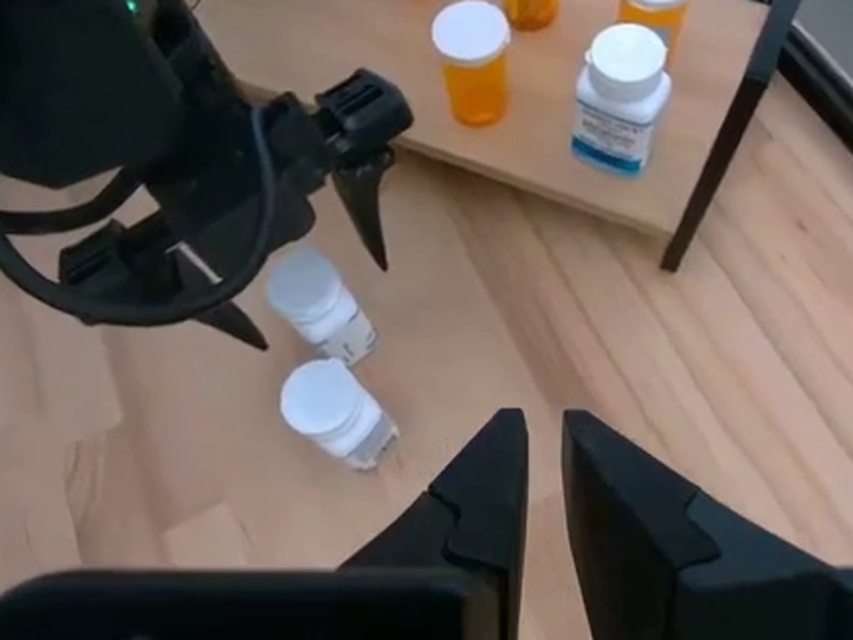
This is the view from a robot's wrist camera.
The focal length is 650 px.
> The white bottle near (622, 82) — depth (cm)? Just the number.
33.2
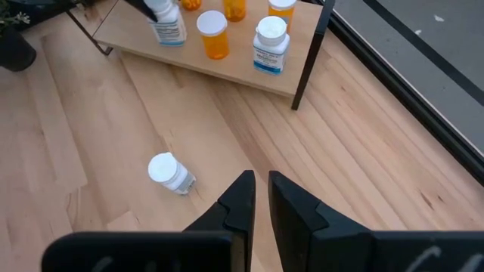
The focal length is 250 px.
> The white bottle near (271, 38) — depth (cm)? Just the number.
33.1
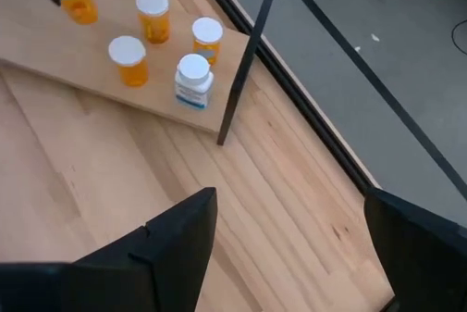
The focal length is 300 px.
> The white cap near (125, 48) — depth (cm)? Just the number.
40.2
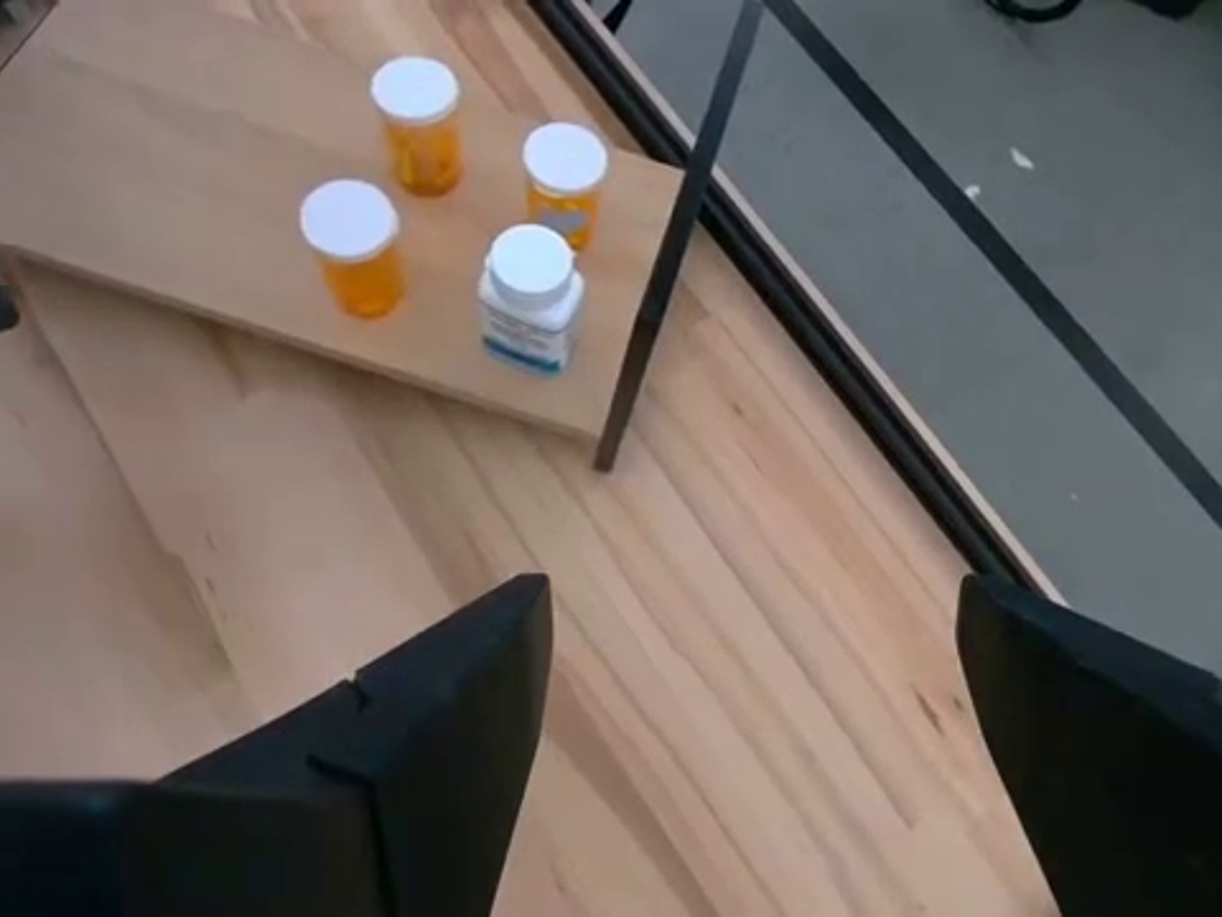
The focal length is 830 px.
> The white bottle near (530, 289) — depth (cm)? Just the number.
39.3
